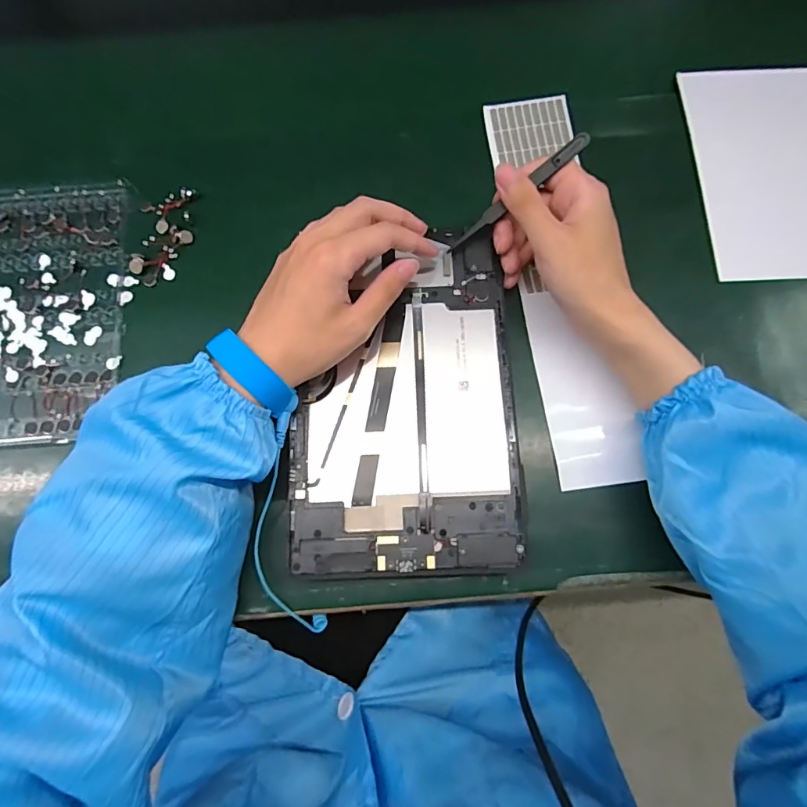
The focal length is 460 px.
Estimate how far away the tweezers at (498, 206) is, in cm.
31.3
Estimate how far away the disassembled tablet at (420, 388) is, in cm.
31.0
